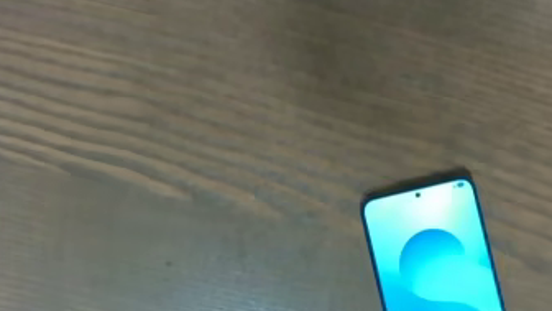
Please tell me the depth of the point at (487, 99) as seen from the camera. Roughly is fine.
13 inches

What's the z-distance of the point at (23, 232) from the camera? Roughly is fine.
14 inches

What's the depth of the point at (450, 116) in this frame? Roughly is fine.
13 inches

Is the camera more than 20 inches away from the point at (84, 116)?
Nope

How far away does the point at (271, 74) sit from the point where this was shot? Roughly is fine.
14 inches

